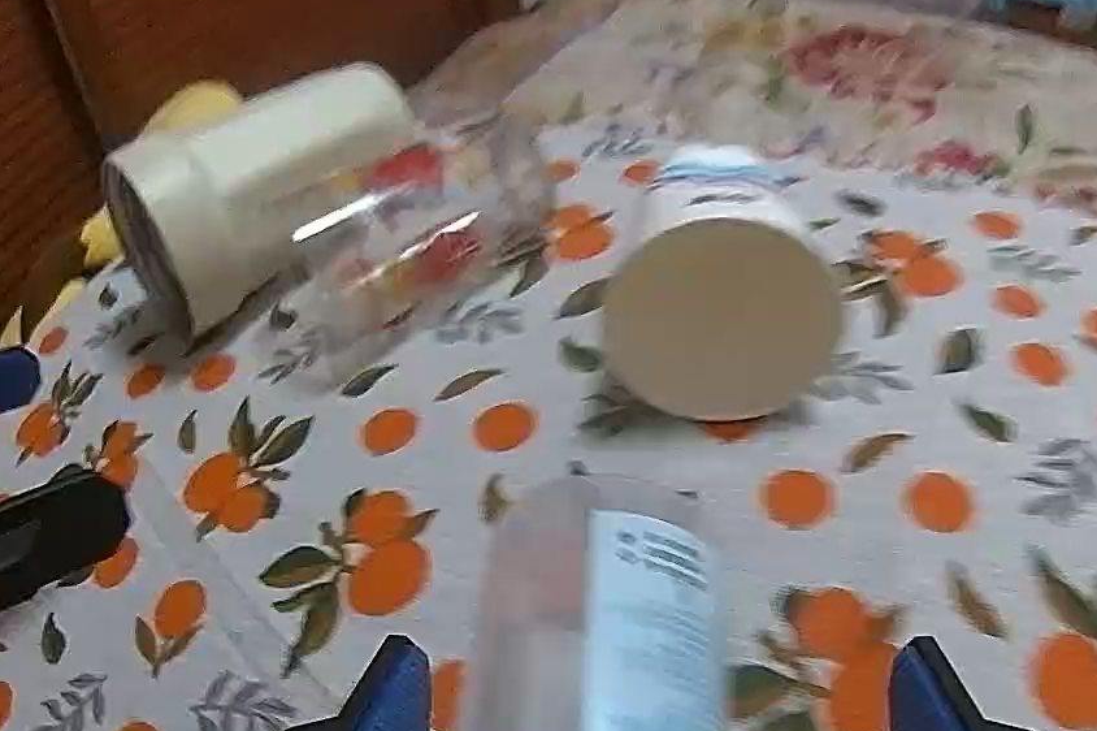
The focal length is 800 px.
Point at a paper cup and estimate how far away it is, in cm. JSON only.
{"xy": [725, 308], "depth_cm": 22.3}
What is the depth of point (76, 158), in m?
0.703
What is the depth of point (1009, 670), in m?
0.185
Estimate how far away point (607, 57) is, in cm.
107.5
